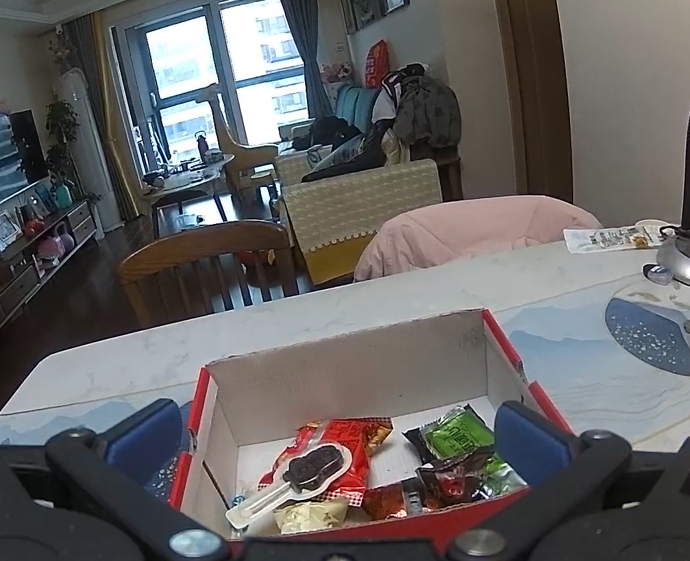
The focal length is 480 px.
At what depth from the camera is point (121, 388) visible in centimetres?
63.4

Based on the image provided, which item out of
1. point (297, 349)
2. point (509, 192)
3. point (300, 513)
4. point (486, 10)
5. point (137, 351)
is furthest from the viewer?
point (509, 192)

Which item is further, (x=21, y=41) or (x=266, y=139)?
(x=266, y=139)

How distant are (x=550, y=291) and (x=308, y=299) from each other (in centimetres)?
38.0

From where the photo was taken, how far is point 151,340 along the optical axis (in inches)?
29.47

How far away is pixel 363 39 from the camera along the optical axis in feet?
11.997

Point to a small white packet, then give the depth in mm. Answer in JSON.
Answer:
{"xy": [607, 241], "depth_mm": 757}

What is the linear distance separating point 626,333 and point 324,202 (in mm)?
1694

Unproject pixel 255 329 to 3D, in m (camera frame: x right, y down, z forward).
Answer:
(-0.136, 0.074, 0.726)

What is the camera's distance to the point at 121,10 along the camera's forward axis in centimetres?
420.3

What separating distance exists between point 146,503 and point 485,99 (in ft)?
7.788

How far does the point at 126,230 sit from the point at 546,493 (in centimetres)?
499.8

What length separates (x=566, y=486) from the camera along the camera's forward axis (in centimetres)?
6.8

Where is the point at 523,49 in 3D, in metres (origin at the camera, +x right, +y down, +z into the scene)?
(0.876, -1.138, 2.073)

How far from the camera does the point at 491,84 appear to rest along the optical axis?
2.118m

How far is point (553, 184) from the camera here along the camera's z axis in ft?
7.849

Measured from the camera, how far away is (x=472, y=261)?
2.615ft

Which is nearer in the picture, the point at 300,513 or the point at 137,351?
the point at 300,513
